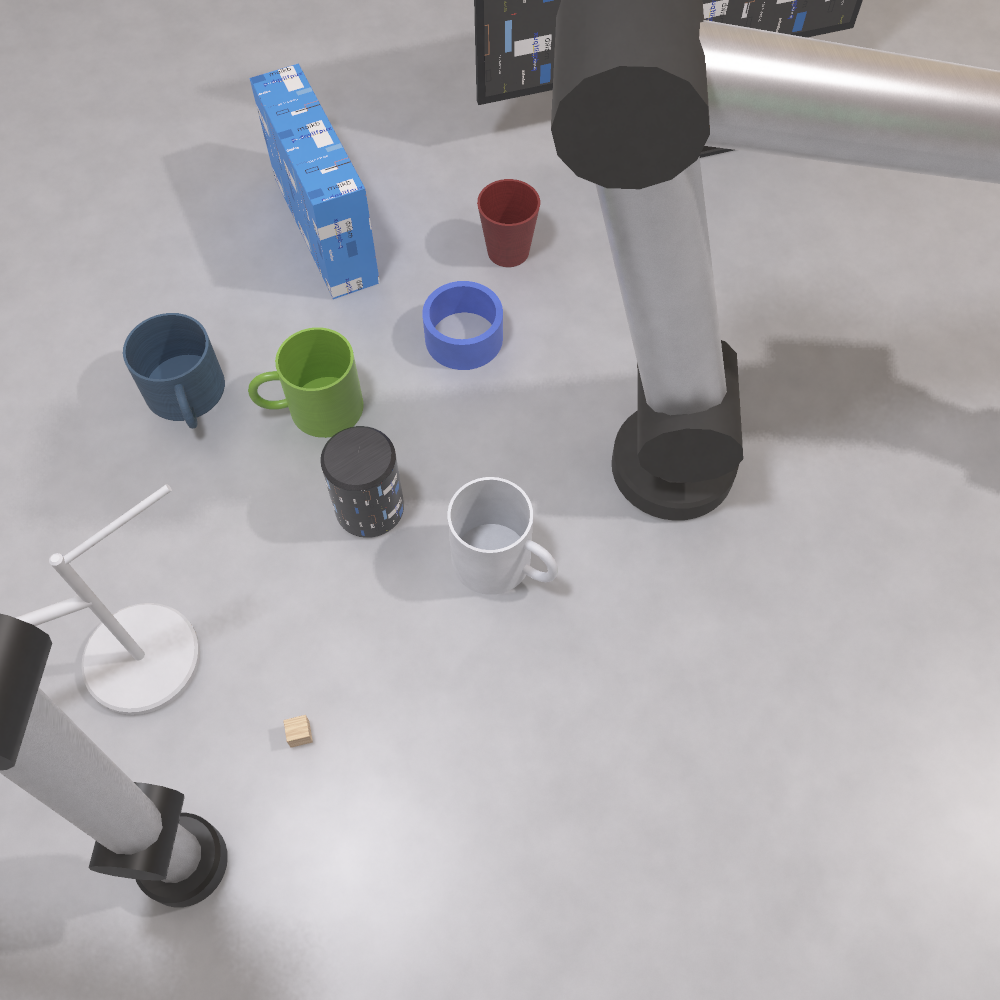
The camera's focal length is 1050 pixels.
Query: What's the camera depth reading for the box seen at (317,180)?
Result: 1143 millimetres
Query: Which has the lower depth value, the surface at (144,274) or the block seen at (298,731)?
Result: The block seen at (298,731)
Query: What's the depth to the can seen at (363,481)?
Result: 1018 millimetres
Query: Is the surface at (611,171) more than 1300 millimetres from where the picture was taken?
Result: No
